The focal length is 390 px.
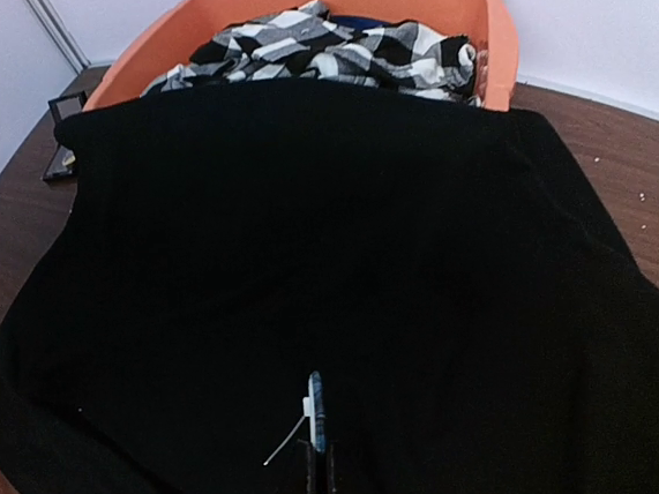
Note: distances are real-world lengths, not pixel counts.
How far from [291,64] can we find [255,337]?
0.221m

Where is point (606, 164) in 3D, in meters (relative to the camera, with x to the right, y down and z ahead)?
(0.278, -0.083, 0.320)

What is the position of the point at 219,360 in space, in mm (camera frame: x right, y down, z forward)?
(-83, 86, 281)

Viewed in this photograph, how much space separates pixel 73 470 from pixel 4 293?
0.252 metres

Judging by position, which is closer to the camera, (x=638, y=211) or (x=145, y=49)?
(x=638, y=211)

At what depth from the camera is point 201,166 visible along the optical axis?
0.279m

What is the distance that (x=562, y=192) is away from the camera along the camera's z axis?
294 mm

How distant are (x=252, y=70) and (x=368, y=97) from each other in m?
0.148

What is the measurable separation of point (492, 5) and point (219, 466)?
1.468ft

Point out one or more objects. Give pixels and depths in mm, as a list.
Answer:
- orange bin (500, 45): 261 mm

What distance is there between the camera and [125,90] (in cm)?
35.1

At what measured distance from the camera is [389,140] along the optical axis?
0.223 m

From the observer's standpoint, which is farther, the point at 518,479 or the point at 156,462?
the point at 156,462

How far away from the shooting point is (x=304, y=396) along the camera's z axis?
258 millimetres

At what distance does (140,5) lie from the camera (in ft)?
1.602

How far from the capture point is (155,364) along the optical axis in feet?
0.942

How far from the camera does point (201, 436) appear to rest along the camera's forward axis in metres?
0.254

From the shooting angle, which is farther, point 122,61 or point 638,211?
point 122,61
